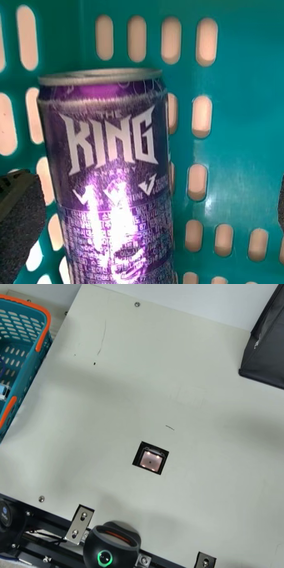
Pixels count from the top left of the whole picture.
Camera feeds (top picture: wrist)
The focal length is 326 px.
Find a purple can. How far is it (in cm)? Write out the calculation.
Pixel: (118, 213)
Edges: (58, 216), (170, 209)
Apparent span = sqrt((170 - 58)**2 + (216 - 209)**2) = 112 px
Actual span ~ 4.9 cm
Distance from the camera = focal length * actual span / apparent span = 326 * 4.9 / 112 = 14.3 cm
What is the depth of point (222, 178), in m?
0.178
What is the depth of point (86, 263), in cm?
14.1
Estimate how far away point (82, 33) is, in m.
0.164
